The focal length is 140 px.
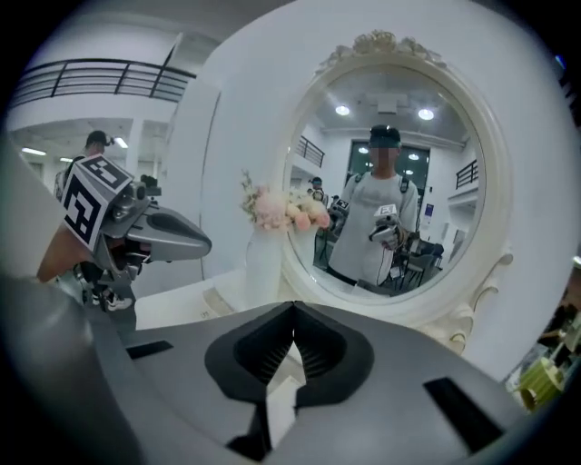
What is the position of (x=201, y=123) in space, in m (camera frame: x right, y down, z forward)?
(-0.599, -0.722, 0.643)

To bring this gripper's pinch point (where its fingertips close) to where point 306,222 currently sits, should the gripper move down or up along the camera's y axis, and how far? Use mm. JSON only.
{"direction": "up", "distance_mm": 79}

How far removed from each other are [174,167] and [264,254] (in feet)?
2.915

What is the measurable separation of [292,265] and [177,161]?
94.5cm

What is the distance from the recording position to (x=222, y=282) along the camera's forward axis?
16.53 inches

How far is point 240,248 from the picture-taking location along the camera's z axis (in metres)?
0.583

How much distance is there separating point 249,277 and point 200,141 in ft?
3.107

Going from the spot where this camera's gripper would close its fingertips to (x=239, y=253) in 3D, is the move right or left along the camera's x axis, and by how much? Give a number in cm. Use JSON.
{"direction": "left", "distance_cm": 24.0}

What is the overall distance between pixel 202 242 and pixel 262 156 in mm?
379

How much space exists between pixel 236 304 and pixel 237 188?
447 millimetres

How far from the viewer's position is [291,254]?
0.362 m

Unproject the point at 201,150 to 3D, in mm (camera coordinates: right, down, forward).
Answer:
(-606, -558, 726)

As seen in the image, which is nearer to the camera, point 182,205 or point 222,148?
point 222,148

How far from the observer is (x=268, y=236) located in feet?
0.921

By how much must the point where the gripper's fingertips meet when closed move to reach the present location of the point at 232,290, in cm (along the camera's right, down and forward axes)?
(-18.6, 12.3, 29.2)

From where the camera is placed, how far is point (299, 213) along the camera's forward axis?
0.280 m

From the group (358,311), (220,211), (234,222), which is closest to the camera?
(358,311)

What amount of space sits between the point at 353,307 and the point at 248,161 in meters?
0.574

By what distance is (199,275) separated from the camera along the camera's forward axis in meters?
0.990

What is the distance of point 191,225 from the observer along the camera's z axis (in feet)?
0.545

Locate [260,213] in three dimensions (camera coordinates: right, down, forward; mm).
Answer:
(-62, -39, 255)

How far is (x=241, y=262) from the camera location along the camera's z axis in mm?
592

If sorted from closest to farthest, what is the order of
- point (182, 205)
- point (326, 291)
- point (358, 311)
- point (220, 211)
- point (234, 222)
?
point (358, 311) < point (326, 291) < point (234, 222) < point (220, 211) < point (182, 205)

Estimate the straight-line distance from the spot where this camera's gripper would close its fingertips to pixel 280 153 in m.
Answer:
0.361

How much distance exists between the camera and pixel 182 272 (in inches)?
34.48

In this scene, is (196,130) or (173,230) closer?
(173,230)

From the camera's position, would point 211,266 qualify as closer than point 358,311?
No
